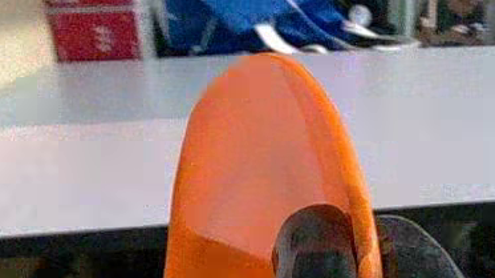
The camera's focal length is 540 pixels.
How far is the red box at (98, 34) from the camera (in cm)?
92.6
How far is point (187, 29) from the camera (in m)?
1.058
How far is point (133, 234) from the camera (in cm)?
32.2
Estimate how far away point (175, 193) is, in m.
0.194
